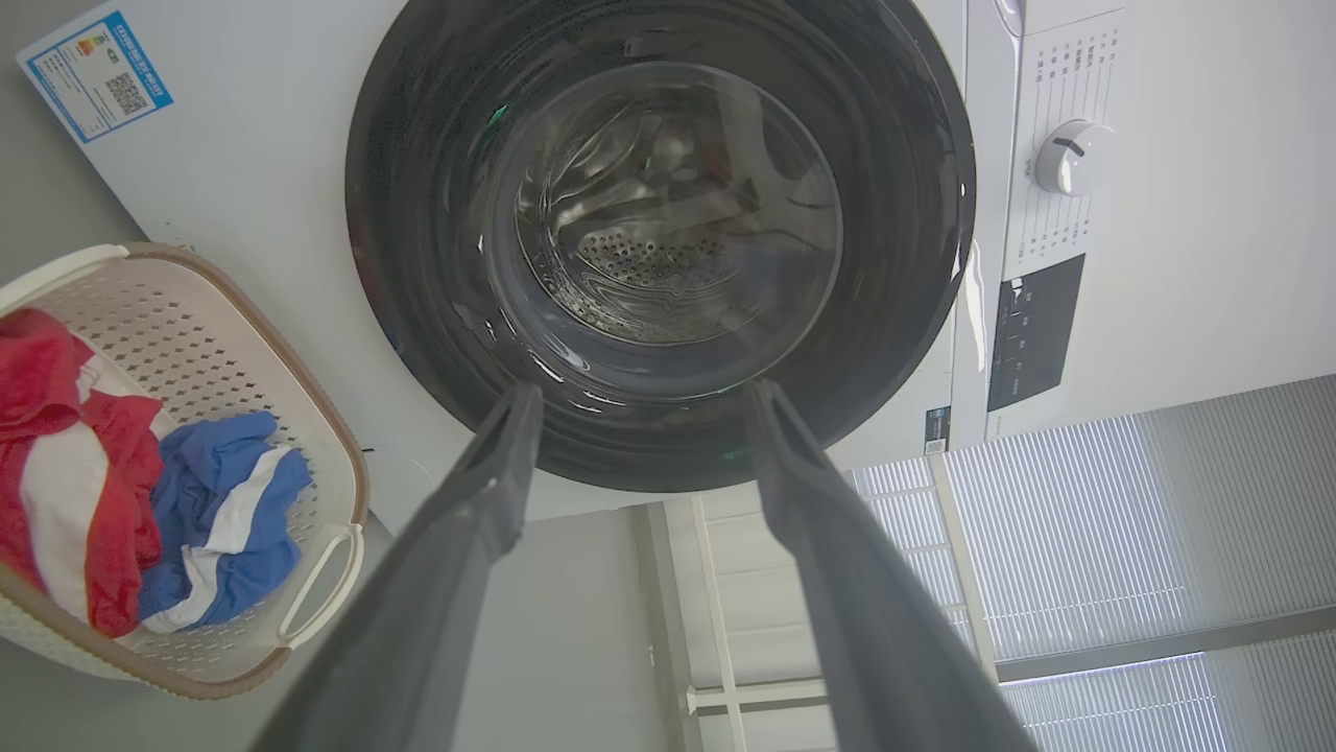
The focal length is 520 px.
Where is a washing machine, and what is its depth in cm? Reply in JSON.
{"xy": [628, 202], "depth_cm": 46.1}
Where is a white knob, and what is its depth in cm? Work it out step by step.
Position in the image: (1073, 155)
Opposite edges: (1064, 194), (1084, 121)
Span in pixels = √((1084 − 1064)² + (194 − 121)²) = 76 px
True span ≈ 5.6 cm
Depth = focal length × true span / span in pixels = 520 × 5.6 / 76 = 38.3 cm
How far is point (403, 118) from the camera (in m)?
0.363
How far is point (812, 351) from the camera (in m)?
0.476
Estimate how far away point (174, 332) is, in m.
0.411
